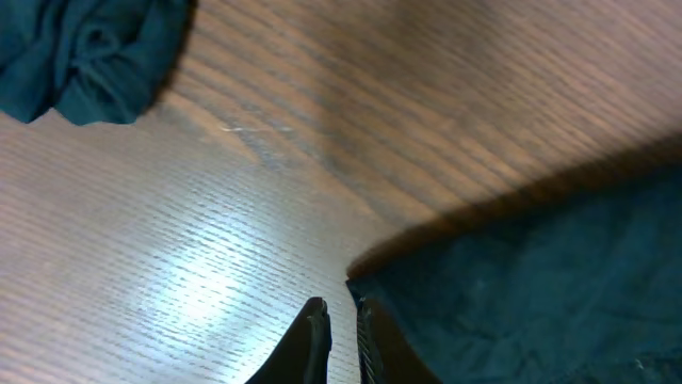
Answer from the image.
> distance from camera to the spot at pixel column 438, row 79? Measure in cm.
Its depth is about 19.5 cm.
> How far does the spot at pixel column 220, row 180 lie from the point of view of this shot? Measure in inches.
The spot at pixel column 220, row 180 sits about 7.5 in away.
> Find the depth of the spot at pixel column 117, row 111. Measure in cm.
I'd estimate 16.6 cm.
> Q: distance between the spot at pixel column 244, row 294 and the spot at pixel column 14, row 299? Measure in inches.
Around 4.9 in, point to point.
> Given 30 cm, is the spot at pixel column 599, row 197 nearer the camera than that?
yes
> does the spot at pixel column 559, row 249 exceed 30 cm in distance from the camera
no
